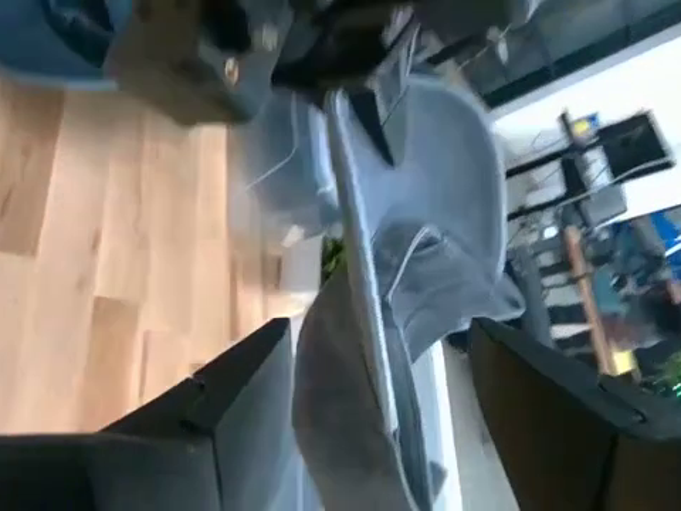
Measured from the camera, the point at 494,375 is 0.091 meters away.
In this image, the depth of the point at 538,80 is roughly 4.368 meters.
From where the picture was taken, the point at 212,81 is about 0.132 meters away.
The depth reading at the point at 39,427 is 0.303 meters.
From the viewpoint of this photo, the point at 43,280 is 0.330 meters away.
